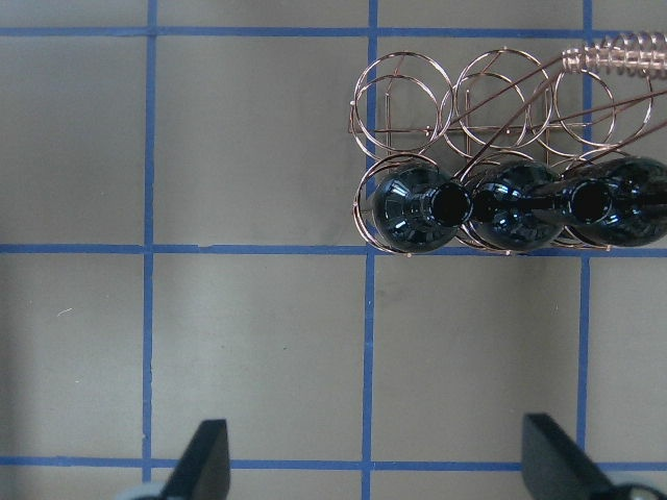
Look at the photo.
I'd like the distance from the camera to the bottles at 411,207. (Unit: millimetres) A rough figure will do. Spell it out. Three hundred forty-five millimetres
